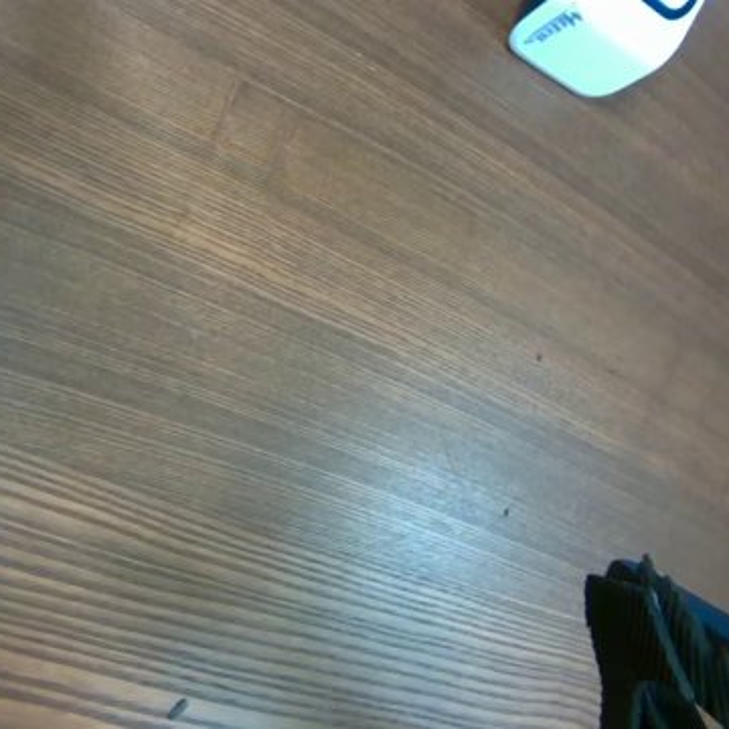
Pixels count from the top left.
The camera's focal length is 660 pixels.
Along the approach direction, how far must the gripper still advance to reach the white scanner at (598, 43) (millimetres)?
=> 364 millimetres
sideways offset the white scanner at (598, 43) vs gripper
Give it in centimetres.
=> Right: 19.6 centimetres
